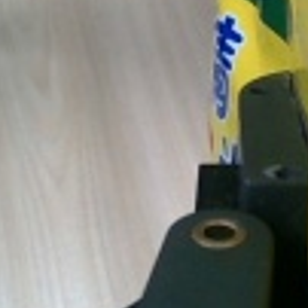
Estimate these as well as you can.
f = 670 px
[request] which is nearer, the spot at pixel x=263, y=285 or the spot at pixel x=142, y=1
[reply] the spot at pixel x=263, y=285
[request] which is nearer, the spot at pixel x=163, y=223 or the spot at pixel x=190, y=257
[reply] the spot at pixel x=190, y=257
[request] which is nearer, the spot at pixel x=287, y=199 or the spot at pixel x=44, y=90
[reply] the spot at pixel x=287, y=199
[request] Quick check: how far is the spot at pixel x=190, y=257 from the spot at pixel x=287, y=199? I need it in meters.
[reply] 0.017 m
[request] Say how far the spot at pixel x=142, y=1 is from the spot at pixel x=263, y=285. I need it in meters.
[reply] 0.376 m
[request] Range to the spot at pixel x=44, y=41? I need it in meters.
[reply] 0.425 m
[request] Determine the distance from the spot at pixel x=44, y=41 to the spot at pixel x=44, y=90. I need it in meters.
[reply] 0.043 m
